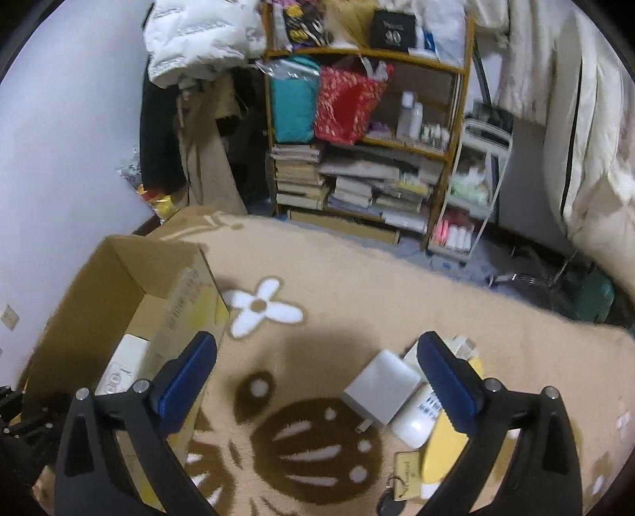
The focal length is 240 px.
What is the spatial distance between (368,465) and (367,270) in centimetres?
24.7

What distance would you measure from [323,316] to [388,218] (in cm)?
77.9

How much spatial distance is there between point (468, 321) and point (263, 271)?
28.8cm

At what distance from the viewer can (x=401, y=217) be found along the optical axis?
37.59 inches

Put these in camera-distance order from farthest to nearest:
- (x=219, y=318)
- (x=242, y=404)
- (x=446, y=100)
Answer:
(x=446, y=100)
(x=219, y=318)
(x=242, y=404)

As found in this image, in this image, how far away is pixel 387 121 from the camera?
2.753 ft

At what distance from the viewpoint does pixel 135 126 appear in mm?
738

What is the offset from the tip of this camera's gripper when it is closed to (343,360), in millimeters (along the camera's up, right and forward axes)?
(-65, 26, 111)

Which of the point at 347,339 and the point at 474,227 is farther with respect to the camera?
the point at 474,227

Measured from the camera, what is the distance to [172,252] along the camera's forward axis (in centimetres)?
20.3

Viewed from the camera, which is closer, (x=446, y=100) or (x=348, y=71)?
(x=348, y=71)

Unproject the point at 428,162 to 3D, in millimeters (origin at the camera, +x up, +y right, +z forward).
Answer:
(383, 422, 812)

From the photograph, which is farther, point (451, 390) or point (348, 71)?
point (348, 71)

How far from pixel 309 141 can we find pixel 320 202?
260mm

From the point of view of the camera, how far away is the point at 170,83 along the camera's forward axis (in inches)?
19.52

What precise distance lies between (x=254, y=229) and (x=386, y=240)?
2.405 feet

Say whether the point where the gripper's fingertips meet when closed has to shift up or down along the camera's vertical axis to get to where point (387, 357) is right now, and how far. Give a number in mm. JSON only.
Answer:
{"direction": "down", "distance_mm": 55}

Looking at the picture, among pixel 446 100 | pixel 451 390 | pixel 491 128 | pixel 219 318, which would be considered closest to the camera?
pixel 451 390

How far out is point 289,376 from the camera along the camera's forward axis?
0.225 metres

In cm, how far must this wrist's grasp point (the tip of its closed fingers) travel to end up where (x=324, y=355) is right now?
12.9

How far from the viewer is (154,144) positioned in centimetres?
69.5

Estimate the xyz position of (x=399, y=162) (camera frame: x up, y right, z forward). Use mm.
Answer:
(399, 326, 877)

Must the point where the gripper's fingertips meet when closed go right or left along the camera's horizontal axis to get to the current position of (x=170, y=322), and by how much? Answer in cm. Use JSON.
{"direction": "left", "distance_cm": 10.9}

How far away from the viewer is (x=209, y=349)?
0.310 ft

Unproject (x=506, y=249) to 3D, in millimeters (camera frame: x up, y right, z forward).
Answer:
(75, 1005, 1015)

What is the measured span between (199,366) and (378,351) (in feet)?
0.678

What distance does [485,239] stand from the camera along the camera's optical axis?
1064mm
